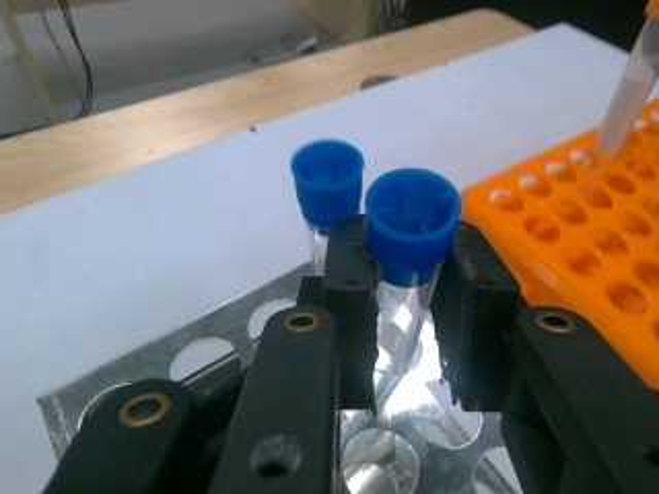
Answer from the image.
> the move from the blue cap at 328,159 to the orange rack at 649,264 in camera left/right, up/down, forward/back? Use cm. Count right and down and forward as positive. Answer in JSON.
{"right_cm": 13.9, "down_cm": 2.5, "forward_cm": 11.1}
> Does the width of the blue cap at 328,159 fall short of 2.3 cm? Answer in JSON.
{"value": true}
